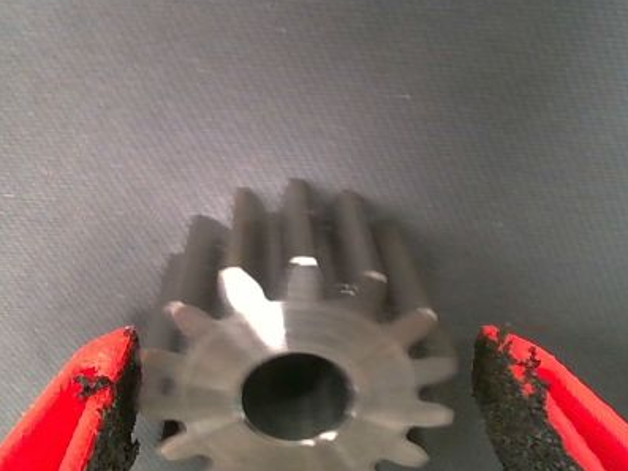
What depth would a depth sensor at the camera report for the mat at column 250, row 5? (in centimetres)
8.3
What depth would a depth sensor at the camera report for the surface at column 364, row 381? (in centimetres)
8.3
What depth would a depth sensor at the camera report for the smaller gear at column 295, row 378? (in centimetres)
9.2
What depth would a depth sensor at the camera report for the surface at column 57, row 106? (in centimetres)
8.7
